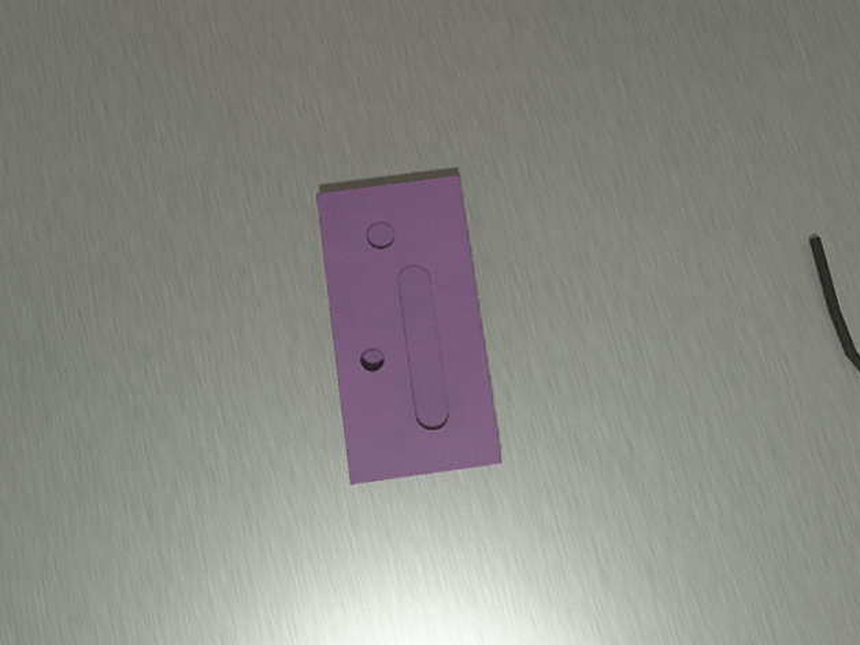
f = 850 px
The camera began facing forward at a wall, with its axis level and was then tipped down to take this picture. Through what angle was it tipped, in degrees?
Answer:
79°
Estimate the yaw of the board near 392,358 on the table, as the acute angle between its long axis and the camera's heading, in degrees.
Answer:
7°
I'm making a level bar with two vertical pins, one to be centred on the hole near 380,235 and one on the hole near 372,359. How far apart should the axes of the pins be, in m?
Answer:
0.07 meters
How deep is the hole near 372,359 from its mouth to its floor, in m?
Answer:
0.01 meters
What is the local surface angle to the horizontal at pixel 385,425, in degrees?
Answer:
0°
